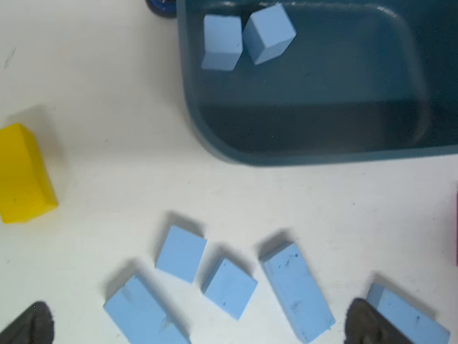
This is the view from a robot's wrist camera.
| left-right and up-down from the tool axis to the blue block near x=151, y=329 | Left: 3.3 cm / down: 11.4 cm. |
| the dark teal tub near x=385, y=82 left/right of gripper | Right. |
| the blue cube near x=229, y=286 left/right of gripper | Right. |
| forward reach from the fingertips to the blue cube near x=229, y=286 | 9.4 cm. |
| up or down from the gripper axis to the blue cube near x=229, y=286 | Down. |
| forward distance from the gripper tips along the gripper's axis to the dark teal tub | 22.2 cm. |
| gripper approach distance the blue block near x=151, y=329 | 7.3 cm. |
